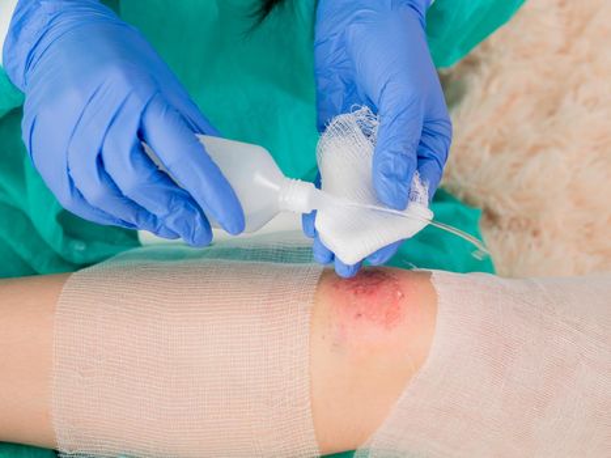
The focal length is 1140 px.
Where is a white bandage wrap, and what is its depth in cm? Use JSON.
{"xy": [359, 189], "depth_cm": 65.7}
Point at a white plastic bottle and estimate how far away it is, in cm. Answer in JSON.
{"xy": [259, 182], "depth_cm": 64.3}
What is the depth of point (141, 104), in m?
0.638
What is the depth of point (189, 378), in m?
0.673
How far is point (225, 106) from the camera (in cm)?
79.7
